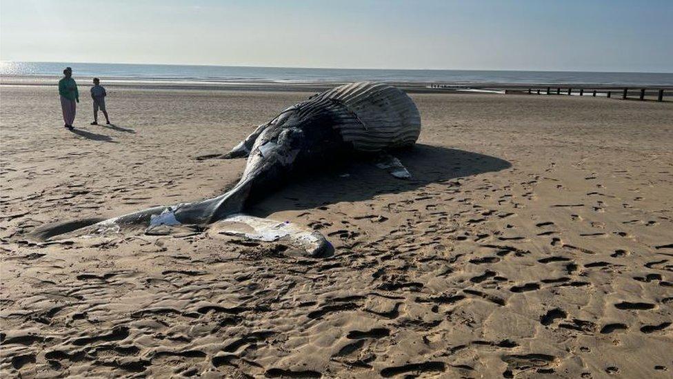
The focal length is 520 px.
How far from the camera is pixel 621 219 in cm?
573

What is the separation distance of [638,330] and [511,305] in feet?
2.68

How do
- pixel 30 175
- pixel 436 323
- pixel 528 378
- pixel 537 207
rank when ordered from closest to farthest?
pixel 528 378 < pixel 436 323 < pixel 537 207 < pixel 30 175

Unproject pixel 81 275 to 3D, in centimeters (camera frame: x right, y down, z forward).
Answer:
(-213, 72, 431)

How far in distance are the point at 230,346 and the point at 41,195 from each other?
496 cm

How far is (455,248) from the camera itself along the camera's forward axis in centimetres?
490

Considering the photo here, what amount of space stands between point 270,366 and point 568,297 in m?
2.33

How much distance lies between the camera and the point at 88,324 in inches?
139

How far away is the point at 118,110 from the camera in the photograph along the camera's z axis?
21031mm

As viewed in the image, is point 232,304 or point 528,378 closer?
point 528,378

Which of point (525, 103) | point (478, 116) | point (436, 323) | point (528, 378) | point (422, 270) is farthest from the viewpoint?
point (525, 103)

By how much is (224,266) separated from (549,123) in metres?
14.7

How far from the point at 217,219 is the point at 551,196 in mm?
4276

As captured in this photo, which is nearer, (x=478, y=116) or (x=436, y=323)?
(x=436, y=323)

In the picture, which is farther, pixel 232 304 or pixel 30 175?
pixel 30 175

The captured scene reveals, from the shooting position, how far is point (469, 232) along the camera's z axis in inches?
210

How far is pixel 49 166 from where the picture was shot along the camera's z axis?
8.80 m

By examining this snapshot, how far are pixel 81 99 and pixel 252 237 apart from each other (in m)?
25.2

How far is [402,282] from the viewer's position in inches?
165

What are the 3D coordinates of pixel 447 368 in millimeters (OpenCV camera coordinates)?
(662, 1062, 3064)

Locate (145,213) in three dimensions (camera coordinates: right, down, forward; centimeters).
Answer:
(-210, 26, 564)

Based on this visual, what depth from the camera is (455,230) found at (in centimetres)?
542

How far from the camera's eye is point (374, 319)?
3611 millimetres
